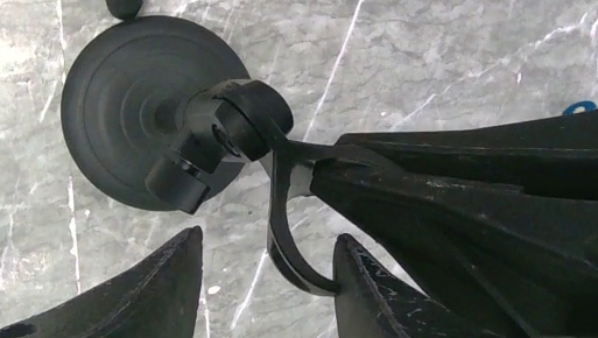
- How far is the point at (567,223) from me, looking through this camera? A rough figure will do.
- 4 inches
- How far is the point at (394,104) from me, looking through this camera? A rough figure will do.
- 15 inches
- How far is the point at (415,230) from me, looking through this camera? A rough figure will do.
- 5 inches
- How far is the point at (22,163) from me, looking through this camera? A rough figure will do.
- 11 inches
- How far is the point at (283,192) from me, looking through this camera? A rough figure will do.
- 5 inches
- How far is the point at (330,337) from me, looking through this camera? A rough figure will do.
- 15 inches
